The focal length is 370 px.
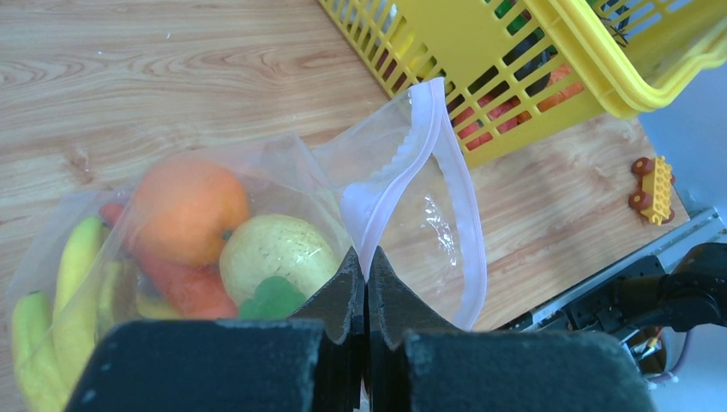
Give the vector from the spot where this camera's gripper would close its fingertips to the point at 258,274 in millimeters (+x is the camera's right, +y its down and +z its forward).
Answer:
(-65, 21, 70)

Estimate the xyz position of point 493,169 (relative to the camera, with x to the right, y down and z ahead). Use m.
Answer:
(0.160, -0.052, 0.480)

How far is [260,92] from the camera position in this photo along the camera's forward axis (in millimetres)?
395

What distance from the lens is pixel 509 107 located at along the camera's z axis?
0.319 m

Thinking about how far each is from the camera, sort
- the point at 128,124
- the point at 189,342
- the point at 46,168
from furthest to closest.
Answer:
1. the point at 128,124
2. the point at 46,168
3. the point at 189,342

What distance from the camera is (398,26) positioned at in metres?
0.362

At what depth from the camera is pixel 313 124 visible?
0.407 m

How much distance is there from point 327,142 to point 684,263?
0.418m

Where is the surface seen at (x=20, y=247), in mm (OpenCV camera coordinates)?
(-275, 30, 288)

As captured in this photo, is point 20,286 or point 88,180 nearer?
point 20,286

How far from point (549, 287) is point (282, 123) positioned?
1.227 feet

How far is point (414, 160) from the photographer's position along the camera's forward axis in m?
0.149

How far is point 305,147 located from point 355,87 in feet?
0.344

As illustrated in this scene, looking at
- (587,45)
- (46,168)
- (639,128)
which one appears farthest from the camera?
(639,128)

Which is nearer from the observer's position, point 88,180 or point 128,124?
point 88,180

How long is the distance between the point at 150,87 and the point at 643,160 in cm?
67.7

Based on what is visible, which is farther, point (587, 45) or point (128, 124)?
point (128, 124)

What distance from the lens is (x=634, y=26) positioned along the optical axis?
1.436 ft

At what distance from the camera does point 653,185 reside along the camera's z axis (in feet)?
1.793

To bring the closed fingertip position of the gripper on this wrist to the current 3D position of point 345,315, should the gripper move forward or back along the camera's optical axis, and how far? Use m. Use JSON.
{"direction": "back", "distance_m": 0.068}

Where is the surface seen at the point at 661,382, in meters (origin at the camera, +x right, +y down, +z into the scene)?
(0.377, 0.223, 0.474)

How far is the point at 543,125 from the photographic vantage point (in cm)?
29.6

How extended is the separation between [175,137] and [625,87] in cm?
36.5

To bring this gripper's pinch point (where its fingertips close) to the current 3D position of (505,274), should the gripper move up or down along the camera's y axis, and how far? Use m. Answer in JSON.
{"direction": "down", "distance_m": 0.060}

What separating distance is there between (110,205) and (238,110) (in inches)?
5.82

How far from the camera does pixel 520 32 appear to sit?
0.262 metres

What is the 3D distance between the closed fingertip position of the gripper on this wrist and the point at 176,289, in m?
0.169
